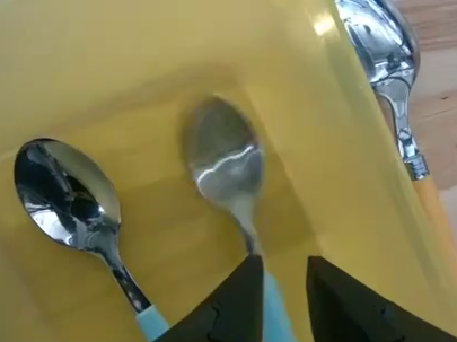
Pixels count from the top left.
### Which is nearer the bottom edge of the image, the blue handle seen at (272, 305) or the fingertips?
The blue handle seen at (272, 305) is closer to the bottom edge than the fingertips.

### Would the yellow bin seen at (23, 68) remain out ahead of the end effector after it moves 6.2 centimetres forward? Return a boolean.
false

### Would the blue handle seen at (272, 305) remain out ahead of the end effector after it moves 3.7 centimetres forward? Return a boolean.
false

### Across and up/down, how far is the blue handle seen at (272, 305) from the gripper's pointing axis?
The sideways and vertical offset from the gripper's axis to the blue handle seen at (272, 305) is 0.3 centimetres to the left and 2.4 centimetres down.

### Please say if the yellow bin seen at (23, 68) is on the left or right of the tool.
Measured against the claw, the yellow bin seen at (23, 68) lies left.

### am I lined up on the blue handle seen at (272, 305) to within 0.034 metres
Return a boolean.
true

